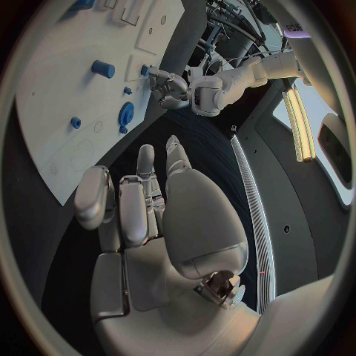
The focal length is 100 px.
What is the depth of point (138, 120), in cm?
37.1
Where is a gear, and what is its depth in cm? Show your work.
Location: (127, 112)
Edges: (119, 130), (131, 103)
Span in pixels = √((131 - 119)² + (130 - 103)²) = 30 px
Real span ≈ 7.5 cm
Depth = focal length × real span / span in pixels = 100 × 7.5 / 30 = 25.0 cm
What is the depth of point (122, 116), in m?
0.23
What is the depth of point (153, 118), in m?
0.57
